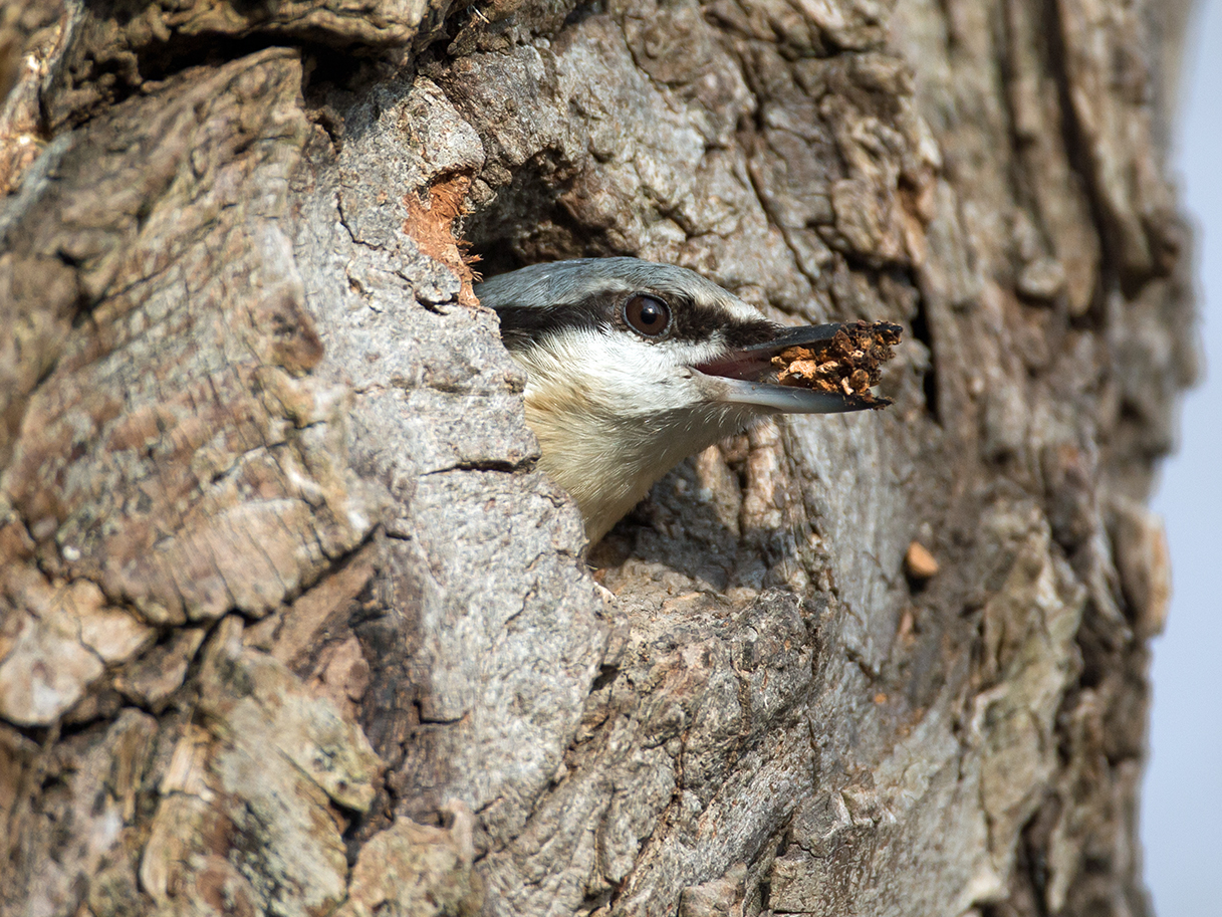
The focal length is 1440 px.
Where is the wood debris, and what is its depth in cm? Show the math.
Location: (842, 362)
Edges: (775, 376), (894, 353)
Size in pixels = √((894 − 775)² + (376 − 353)²) = 121 px
Actual size ≈ 1.4 cm
Distance = focal length × actual size / size in pixels = 1440 × 1.4 / 121 = 16.7 cm
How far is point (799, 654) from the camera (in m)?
0.17
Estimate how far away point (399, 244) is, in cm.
15.0
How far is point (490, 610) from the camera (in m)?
0.14
